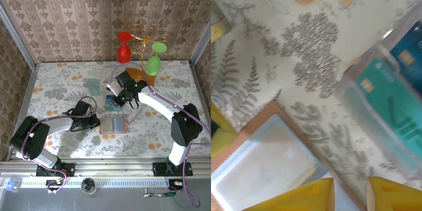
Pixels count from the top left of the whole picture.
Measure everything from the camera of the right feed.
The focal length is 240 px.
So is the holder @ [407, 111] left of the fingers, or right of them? right
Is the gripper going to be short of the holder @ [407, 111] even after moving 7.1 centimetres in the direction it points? yes
